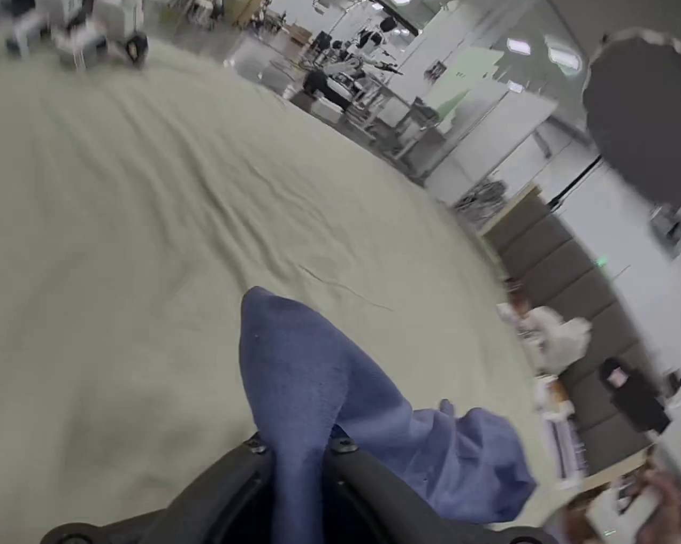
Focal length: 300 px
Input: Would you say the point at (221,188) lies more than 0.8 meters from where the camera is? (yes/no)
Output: No
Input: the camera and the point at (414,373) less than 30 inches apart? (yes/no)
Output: Yes
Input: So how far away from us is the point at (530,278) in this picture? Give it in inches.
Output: About 42.6 inches
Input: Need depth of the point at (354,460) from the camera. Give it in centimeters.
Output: About 7.5 centimeters
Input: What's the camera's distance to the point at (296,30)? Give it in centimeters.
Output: About 488.2 centimeters
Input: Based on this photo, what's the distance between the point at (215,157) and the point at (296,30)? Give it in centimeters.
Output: About 654.4 centimeters
